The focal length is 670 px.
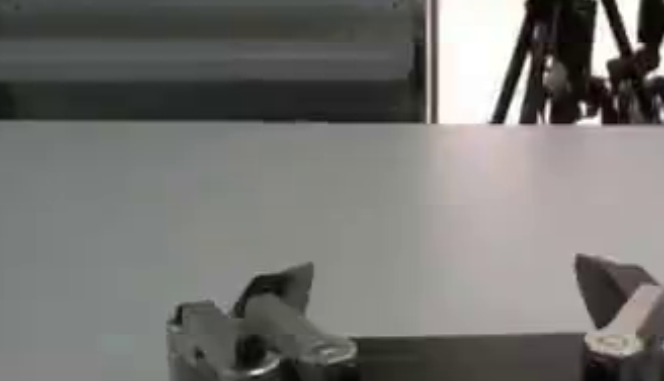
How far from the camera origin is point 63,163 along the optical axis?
522 mm

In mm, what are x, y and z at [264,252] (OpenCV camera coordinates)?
(-36, 33, 383)

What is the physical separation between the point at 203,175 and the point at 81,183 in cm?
8.1

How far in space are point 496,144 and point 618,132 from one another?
0.104m

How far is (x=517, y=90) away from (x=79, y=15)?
89.7 centimetres

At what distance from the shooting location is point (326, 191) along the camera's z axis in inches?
17.57

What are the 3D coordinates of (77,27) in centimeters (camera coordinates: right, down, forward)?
(-47.0, -30.7, 131.5)

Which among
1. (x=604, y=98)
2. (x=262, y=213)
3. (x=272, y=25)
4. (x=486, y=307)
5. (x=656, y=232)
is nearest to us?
(x=486, y=307)

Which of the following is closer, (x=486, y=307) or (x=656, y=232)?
(x=486, y=307)

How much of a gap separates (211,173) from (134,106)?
1.060m

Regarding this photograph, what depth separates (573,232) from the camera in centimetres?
37.7

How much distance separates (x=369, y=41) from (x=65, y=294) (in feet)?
2.752

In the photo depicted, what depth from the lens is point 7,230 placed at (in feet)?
1.413

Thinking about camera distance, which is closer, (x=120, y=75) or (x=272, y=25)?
(x=120, y=75)

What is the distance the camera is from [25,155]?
21.46 inches

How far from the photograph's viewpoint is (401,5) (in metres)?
1.337

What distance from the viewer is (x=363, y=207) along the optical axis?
42.4cm

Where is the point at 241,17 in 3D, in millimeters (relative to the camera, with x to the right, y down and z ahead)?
(-171, -336, 1317)

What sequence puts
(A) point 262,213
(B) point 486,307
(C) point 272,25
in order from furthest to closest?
(C) point 272,25, (A) point 262,213, (B) point 486,307

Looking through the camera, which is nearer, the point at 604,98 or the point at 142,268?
the point at 142,268

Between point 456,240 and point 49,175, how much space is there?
0.973ft

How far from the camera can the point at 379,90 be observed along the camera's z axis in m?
1.375

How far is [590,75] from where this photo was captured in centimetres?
103.3
